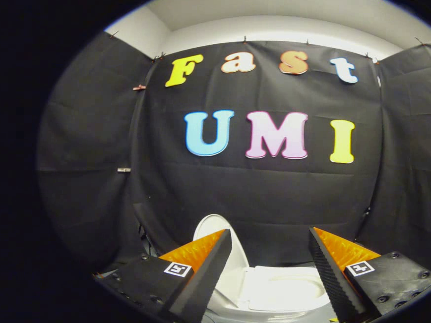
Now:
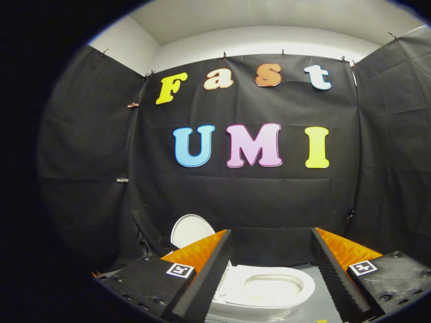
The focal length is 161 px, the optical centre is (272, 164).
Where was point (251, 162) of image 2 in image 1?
[274, 153]
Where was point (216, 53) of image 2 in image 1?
[235, 37]
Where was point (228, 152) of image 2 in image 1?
[248, 141]
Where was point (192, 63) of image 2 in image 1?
[208, 46]
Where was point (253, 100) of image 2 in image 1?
[277, 86]
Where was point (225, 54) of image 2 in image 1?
[245, 38]
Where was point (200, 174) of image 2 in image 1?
[214, 164]
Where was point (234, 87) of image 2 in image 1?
[256, 71]
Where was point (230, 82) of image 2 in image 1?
[251, 66]
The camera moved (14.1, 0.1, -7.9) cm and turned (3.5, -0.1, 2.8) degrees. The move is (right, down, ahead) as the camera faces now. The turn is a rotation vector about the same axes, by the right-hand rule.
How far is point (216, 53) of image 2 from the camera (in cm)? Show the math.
Same point in image 1: (235, 37)
Lens distortion: too large to triangulate
Depth: about 106.0 cm
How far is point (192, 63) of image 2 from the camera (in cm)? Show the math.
Same point in image 1: (208, 46)
Lens distortion: too large to triangulate
Depth: about 102.7 cm
